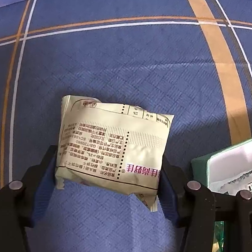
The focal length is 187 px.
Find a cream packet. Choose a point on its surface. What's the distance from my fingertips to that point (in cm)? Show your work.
Where the fingertips would meet: at (103, 150), depth ≈ 12.9 cm
Cream packet: at (113, 149), depth ≈ 9.7 cm
Forward = object depth − fingertip depth = 9.7 − 12.9 = -3.2 cm
Right of the fingertips ≈ 0.5 cm
Down from the fingertips ≈ -0.9 cm
Total distance = √(forward² + right² + down²) = √((-3.2)² + 0.5² + (-0.9)²) = 3.4 cm
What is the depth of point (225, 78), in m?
0.15
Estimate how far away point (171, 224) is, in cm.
11.2
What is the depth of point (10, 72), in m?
0.17
